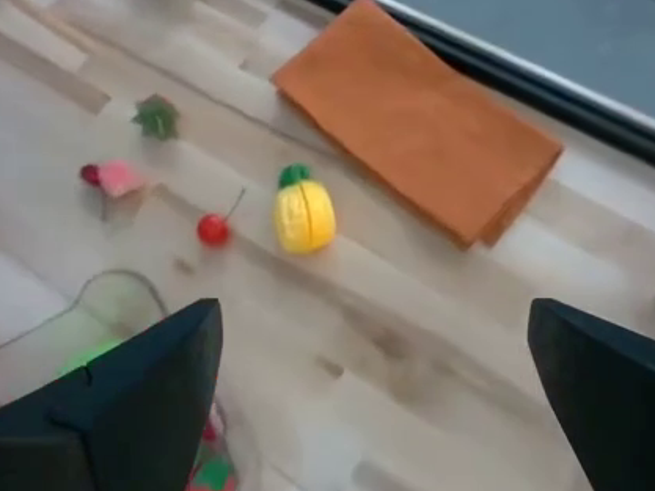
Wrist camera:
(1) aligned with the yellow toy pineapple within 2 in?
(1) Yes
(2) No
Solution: 2
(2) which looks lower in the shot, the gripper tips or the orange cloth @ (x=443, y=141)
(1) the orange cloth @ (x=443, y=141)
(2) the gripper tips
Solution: 2
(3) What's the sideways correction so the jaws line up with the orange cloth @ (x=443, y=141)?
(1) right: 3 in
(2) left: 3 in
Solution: 1
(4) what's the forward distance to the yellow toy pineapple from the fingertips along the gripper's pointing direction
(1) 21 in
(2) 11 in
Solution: 2
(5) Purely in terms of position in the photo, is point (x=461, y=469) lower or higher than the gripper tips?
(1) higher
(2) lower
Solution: 2
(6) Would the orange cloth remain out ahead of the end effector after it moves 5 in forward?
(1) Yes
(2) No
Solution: 1
